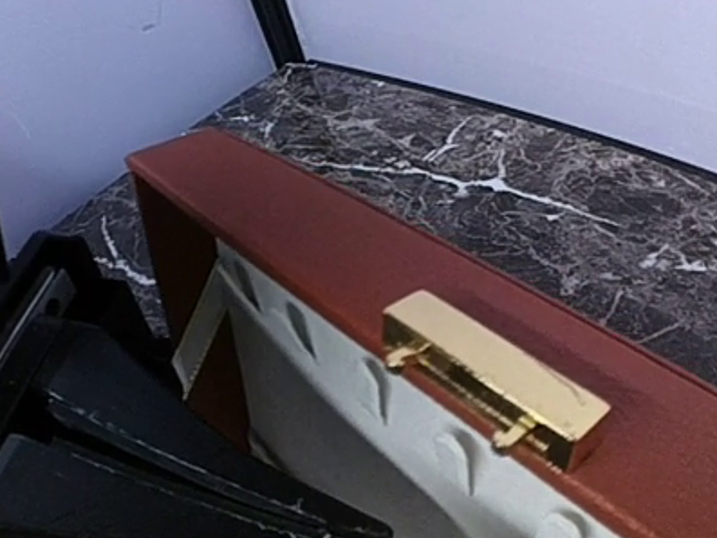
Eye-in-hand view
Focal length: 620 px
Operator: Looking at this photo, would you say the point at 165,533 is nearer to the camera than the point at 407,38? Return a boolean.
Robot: True
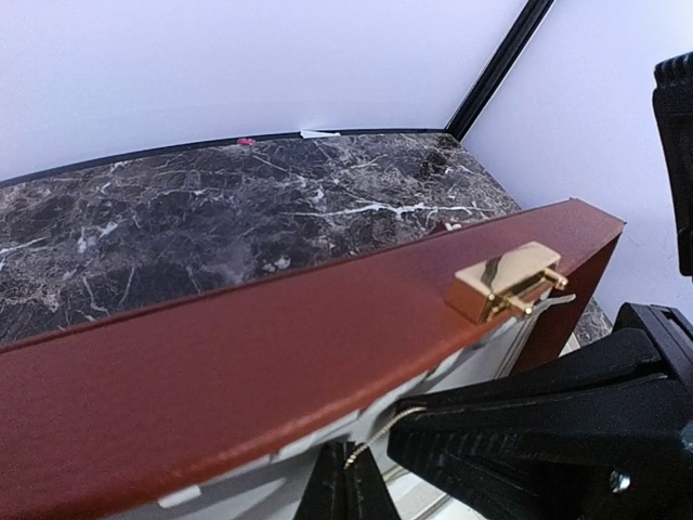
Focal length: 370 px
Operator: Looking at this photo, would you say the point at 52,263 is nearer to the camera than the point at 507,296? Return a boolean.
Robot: False
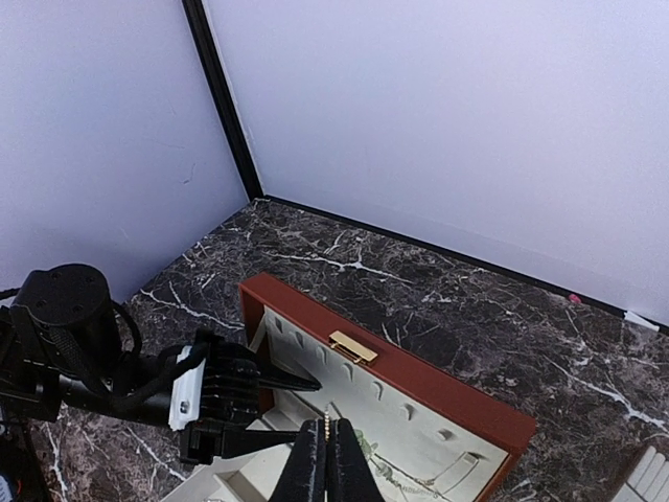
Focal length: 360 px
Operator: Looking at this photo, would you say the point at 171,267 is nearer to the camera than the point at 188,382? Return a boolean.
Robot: False
